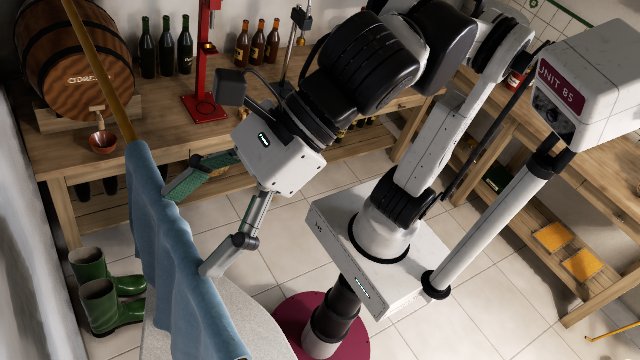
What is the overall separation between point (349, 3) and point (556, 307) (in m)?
2.271

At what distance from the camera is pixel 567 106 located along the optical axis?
0.663m

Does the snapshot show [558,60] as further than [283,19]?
No

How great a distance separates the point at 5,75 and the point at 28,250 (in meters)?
1.463

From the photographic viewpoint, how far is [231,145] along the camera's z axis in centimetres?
204.8

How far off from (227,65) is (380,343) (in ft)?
5.477

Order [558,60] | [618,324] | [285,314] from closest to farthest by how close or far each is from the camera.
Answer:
[558,60] < [285,314] < [618,324]

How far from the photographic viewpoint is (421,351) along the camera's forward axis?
2.199m

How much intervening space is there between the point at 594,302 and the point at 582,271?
0.882 ft

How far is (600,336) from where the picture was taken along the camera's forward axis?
8.072 ft

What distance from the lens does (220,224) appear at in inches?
95.13

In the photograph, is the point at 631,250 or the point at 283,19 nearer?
the point at 283,19

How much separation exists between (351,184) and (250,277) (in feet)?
3.308

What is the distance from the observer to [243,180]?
249.7 centimetres

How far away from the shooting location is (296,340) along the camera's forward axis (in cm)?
180.7

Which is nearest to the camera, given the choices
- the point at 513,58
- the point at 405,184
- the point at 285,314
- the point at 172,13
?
the point at 513,58

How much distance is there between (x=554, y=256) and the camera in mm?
2634

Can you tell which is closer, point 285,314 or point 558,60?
point 558,60

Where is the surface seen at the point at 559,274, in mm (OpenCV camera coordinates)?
(1444, 570, 2545)

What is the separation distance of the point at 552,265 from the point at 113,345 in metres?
2.445

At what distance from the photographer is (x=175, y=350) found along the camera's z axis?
1.676 ft

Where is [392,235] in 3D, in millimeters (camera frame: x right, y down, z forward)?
(190, 146, 1107)

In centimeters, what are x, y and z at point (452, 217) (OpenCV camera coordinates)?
(92.0, 26.0, 293.2)
